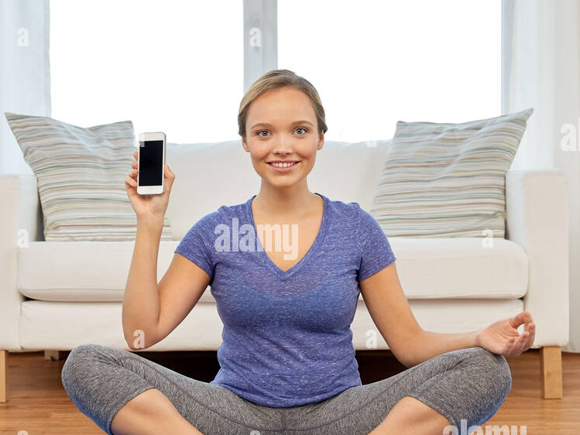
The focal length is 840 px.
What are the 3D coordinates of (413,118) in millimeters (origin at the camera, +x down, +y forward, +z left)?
(-425, 3686, -535)

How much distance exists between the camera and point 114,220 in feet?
9.06

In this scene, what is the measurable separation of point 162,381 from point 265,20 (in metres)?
2.54

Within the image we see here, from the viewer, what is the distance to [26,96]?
3490 mm

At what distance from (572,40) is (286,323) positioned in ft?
7.86

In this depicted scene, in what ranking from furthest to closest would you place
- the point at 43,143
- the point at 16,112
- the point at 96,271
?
the point at 16,112, the point at 43,143, the point at 96,271

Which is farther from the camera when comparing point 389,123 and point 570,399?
point 389,123

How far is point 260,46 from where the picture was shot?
3.71 meters

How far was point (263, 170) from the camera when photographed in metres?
1.54

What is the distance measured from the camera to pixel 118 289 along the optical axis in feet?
7.89

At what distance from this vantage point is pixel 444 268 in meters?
2.45

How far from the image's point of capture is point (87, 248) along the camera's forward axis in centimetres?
243

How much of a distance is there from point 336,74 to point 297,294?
2.33m

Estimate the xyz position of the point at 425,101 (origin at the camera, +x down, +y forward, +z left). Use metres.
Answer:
(-0.50, 3.68, -0.58)

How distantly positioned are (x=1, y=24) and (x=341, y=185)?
1566 millimetres

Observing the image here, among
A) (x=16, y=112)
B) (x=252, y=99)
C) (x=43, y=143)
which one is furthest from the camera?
(x=16, y=112)

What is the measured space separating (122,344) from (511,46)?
2198 mm

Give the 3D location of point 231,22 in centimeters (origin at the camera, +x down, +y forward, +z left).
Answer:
(-85, 373, 26)

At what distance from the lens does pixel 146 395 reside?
1407mm

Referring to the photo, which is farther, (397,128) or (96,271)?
(397,128)

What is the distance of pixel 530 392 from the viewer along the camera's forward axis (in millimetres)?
2561

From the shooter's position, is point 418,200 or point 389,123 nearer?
point 418,200

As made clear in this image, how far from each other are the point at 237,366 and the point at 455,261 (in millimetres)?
1083
